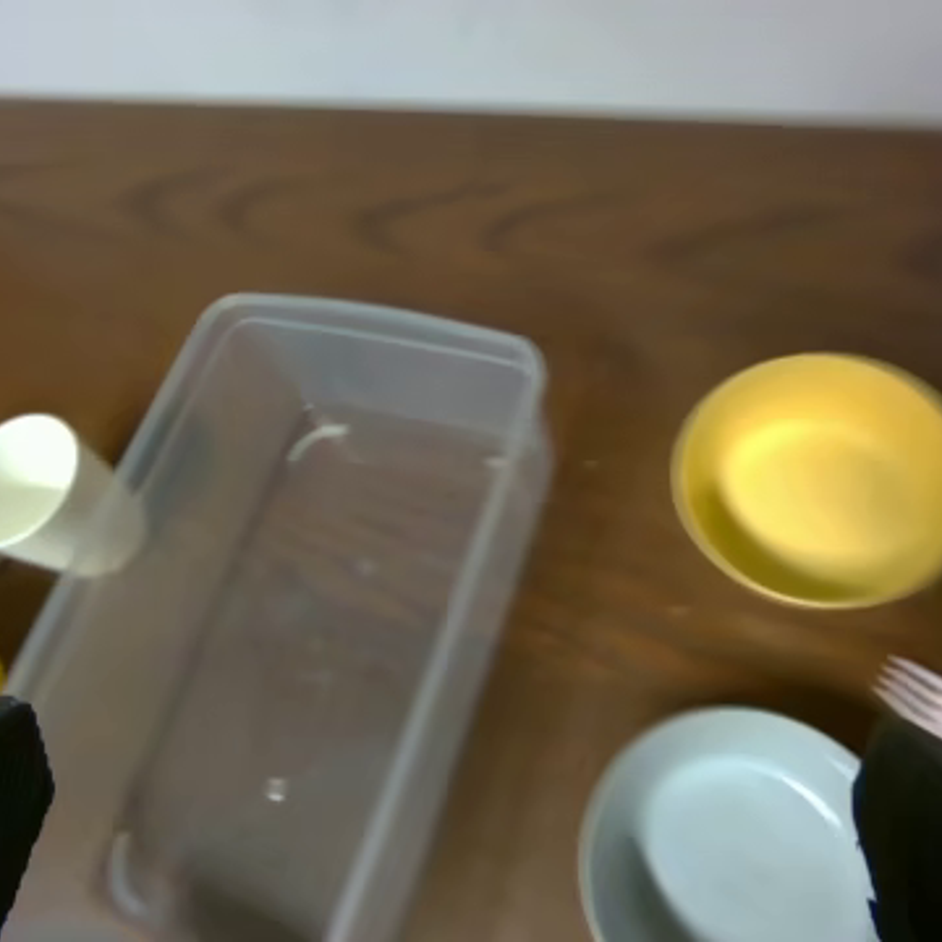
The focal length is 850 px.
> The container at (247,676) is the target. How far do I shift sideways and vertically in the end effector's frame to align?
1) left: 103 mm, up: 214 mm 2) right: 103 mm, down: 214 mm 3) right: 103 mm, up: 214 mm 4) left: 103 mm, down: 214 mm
4
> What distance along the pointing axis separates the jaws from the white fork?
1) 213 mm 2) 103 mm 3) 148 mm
1
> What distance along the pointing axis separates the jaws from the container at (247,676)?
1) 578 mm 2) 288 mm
2
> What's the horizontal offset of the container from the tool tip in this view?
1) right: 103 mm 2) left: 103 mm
2
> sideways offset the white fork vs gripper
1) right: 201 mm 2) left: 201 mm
1
